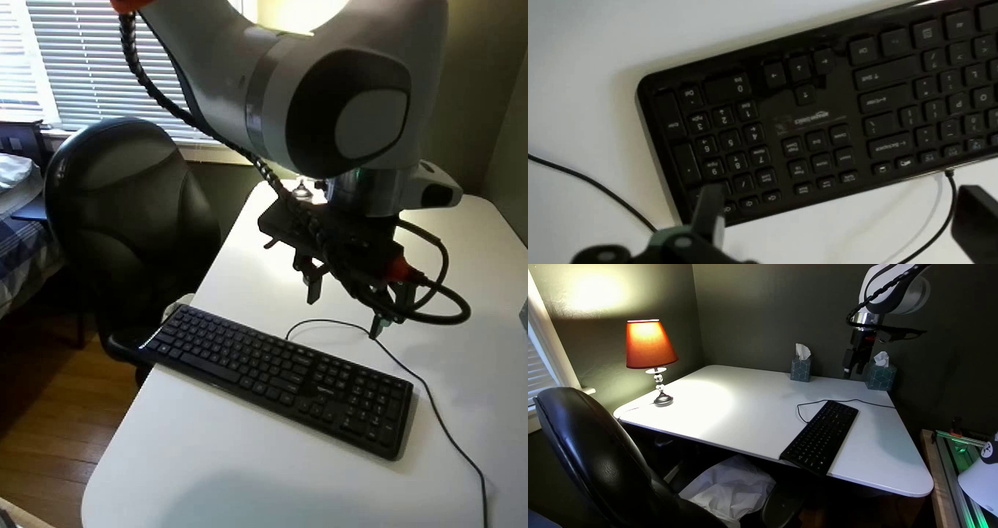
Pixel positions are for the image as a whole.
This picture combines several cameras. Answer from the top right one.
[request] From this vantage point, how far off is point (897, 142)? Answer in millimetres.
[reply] It's about 336 millimetres away.
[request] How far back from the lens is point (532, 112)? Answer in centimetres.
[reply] Around 32.9 centimetres.
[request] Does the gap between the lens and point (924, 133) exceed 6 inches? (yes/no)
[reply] yes
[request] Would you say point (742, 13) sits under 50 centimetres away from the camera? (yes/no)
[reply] yes
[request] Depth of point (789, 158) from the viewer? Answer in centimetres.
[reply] It's about 33.8 centimetres away.
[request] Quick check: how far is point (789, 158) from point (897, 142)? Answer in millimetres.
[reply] Around 84 millimetres.
